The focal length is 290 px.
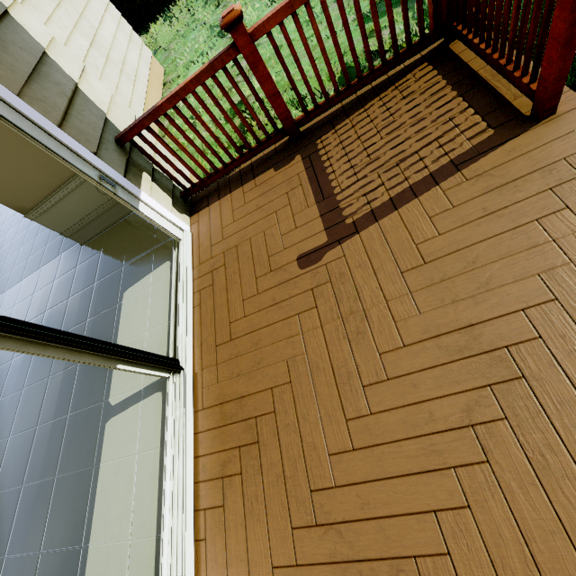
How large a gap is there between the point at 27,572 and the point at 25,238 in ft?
17.7

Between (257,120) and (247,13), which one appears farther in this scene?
(247,13)

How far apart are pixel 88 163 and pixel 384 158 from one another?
7.26 ft

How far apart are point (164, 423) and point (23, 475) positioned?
179cm

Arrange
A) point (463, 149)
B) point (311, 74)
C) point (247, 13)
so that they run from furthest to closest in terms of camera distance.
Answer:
point (247, 13), point (311, 74), point (463, 149)

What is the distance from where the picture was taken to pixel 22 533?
2.40m

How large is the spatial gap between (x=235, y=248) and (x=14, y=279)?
15.6 ft

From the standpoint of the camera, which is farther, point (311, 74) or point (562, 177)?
point (311, 74)

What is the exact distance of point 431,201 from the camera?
1846mm

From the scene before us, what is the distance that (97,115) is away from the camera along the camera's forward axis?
2428 mm

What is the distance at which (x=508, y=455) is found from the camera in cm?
122

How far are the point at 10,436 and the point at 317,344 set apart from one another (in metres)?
3.58

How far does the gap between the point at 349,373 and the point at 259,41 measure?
571cm

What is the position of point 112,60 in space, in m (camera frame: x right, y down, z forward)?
(-3.01, -3.91, 4.95)

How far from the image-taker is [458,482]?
1261mm

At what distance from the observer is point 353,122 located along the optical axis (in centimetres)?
247

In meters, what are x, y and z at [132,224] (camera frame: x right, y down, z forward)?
(-1.96, -0.80, 3.64)

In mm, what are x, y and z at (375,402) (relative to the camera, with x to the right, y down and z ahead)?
(469, 613, 1539)

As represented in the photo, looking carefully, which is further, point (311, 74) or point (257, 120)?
point (311, 74)

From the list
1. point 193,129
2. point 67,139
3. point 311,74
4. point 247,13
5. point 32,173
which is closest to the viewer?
point 67,139

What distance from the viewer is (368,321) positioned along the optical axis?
1730mm

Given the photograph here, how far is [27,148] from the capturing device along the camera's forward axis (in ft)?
9.63

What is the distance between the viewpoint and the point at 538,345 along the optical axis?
132cm
